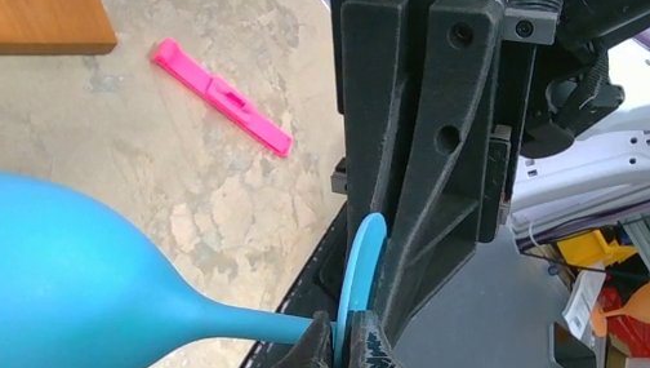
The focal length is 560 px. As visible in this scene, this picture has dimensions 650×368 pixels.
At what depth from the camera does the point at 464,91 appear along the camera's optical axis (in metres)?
0.177

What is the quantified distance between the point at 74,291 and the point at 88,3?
396mm

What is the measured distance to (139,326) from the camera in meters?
0.165

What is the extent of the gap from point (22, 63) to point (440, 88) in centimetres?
38.9

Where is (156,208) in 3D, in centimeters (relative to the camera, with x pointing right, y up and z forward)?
(-14.1, -2.2, 48.4)

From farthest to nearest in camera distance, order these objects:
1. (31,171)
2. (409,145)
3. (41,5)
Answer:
(41,5) > (31,171) > (409,145)

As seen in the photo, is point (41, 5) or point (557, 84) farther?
point (41, 5)

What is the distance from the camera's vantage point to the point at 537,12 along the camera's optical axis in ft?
0.594

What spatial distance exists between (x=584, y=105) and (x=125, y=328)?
0.850 feet

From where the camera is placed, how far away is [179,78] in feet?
1.790

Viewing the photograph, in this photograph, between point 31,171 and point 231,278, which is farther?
point 231,278

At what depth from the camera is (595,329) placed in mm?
952

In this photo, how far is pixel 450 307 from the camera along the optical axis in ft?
2.267

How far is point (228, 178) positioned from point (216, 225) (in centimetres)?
5.2

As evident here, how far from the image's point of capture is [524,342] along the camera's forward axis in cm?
78.0

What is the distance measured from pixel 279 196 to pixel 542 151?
1.040ft

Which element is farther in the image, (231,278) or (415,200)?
(231,278)

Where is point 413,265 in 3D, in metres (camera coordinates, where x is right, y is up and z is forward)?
(0.031, -0.028, 0.189)

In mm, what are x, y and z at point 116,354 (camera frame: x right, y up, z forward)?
(-60, -50, 164)

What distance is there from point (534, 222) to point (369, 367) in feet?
2.731

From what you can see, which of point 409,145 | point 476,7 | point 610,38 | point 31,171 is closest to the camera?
point 476,7

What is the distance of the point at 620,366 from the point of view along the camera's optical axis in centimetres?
255.6

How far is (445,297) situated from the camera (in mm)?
690
